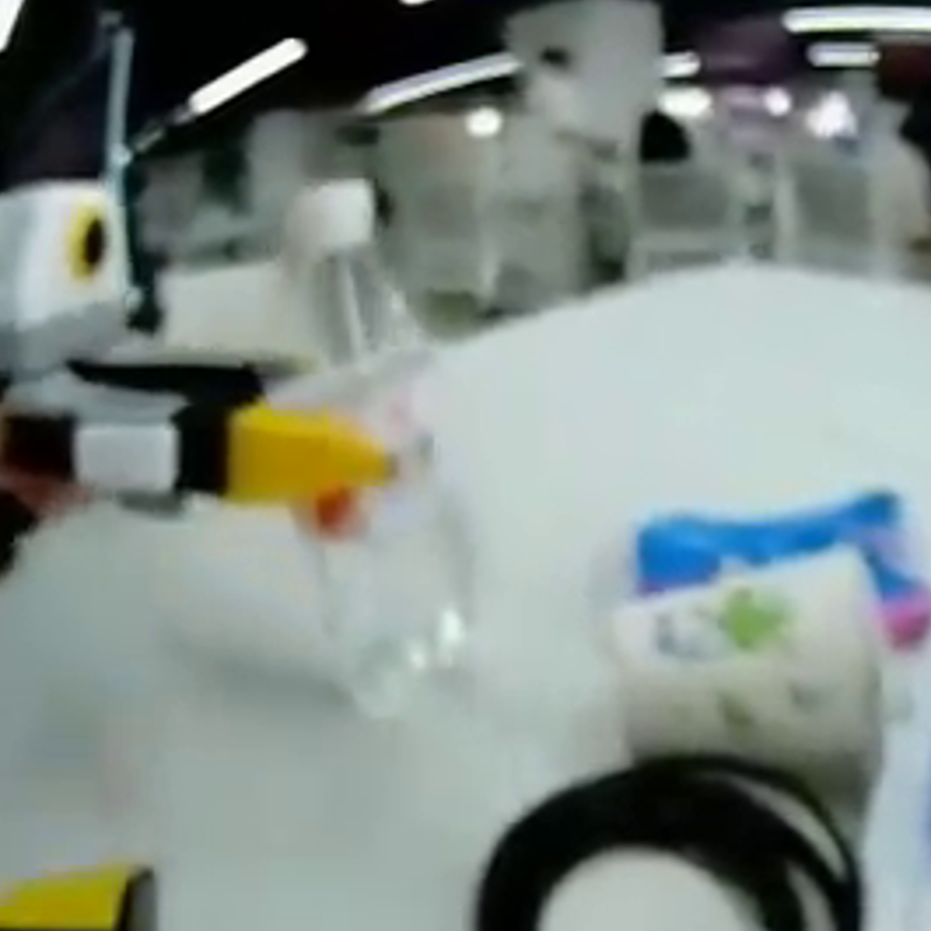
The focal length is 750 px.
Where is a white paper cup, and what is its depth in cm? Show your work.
Pixel: (750, 663)
Endpoints: (616, 683), (884, 656)
Size in pixels = √((884 - 616)² + (683 - 656)²) = 269 px
True size ≈ 8.3 cm
Distance from the camera = focal length · true size / size in pixels = 750 · 8.3 / 269 = 23.1 cm
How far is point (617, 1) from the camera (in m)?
3.63
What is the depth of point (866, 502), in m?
0.32
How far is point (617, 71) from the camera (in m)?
3.81
